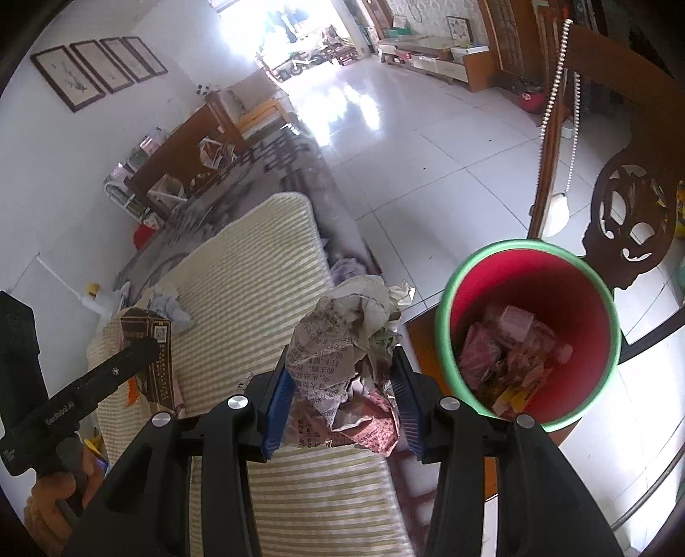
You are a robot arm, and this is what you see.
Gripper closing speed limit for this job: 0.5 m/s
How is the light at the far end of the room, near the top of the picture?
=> Very bright and overexposed, with glare on the floor.
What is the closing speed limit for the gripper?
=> 0.5 m/s
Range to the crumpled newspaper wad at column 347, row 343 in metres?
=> 0.096 m
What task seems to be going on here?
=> The gripper seems to be picking up trash to throw away.
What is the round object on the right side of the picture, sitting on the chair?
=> It is an open bin or bucket with a green rim and a red inside.
